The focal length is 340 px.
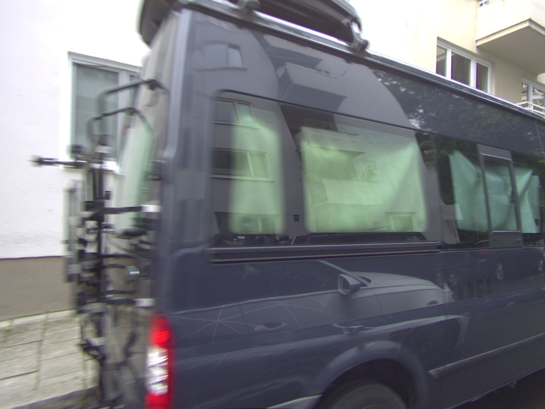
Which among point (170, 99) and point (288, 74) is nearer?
point (170, 99)

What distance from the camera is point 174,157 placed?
1060 millimetres

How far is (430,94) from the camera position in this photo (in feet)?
6.90

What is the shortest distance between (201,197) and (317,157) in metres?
0.60

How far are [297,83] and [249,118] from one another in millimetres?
263

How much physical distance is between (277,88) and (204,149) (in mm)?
535

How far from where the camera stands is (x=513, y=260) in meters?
2.29

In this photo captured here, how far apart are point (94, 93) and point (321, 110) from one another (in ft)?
3.14

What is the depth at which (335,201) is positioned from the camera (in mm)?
1575

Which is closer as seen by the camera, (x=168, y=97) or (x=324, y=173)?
(x=168, y=97)

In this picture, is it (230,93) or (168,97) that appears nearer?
(168,97)

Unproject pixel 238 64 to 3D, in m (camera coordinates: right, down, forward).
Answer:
(-0.14, -0.54, 1.36)

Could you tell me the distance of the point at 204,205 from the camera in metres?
1.13

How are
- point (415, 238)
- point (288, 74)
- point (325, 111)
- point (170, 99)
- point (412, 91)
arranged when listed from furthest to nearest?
point (412, 91) > point (415, 238) > point (325, 111) > point (288, 74) > point (170, 99)

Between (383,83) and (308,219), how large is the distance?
2.78ft

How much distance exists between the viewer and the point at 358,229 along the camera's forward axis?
156cm

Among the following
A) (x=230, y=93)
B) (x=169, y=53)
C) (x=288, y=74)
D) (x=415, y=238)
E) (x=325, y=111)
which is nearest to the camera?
(x=169, y=53)

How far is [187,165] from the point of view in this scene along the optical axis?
3.71ft

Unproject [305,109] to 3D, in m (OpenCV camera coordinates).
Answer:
(0.15, -0.43, 1.58)

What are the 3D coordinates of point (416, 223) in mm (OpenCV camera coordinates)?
(736, 94, 1745)

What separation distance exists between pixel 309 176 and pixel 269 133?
26cm

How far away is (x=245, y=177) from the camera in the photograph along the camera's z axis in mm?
1339

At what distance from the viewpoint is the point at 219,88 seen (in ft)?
4.18
